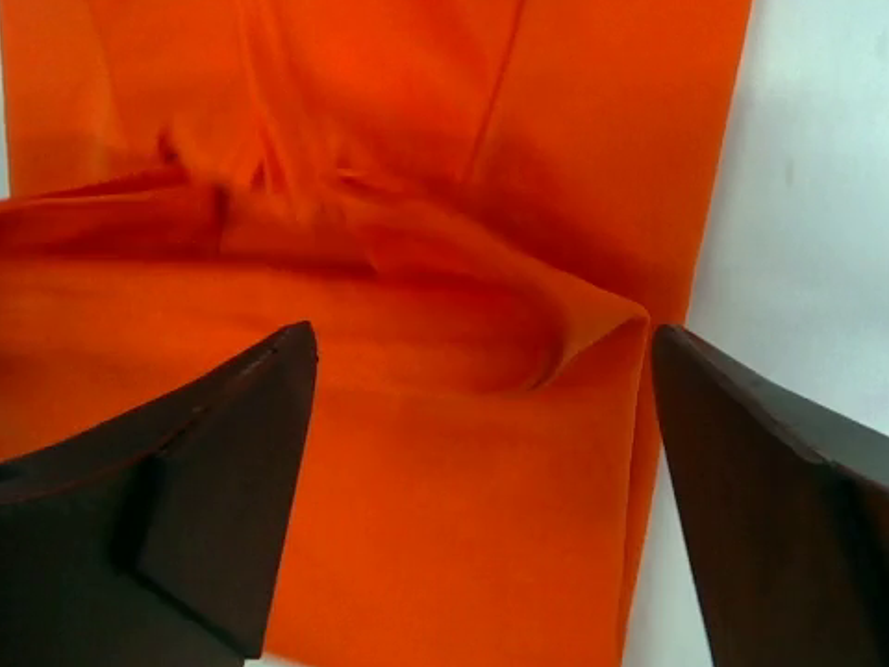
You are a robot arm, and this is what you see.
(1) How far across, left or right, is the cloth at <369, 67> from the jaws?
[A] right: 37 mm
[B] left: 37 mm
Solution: [B] left: 37 mm
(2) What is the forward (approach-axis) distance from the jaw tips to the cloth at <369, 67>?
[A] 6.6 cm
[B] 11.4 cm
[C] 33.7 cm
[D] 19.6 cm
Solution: [B] 11.4 cm
